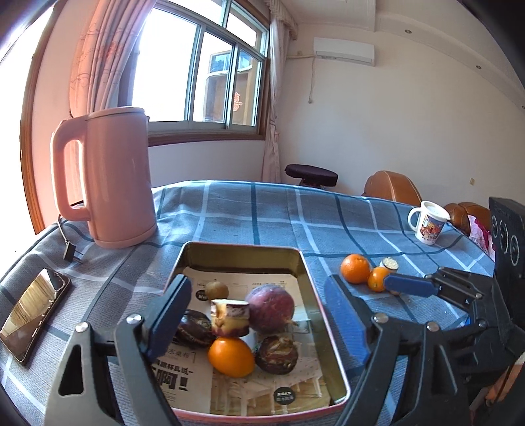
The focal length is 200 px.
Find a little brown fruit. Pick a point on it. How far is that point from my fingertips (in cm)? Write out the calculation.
Where the fingertips would meet: at (256, 276), depth ≈ 13.1 cm
Little brown fruit: at (217, 289), depth ≈ 21.3 cm
Ahead = object depth - fingertip depth = 21.3 - 13.1 = 8.2 cm
Right of the fingertips ≈ -4.4 cm
Down from the fingertips ≈ 3.8 cm
Total distance = sqrt(ahead^2 + right^2 + down^2) = sqrt(8.2^2 + (-4.4)^2 + 3.8^2) = 10.1 cm
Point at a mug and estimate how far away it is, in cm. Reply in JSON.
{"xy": [428, 223], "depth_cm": 38.9}
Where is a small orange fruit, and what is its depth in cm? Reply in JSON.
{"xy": [231, 357], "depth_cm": 13.2}
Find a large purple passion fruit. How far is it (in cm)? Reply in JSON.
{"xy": [270, 308], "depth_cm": 16.8}
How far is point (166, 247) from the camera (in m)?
0.303
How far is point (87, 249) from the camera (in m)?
0.257
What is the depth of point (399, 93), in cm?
159.7
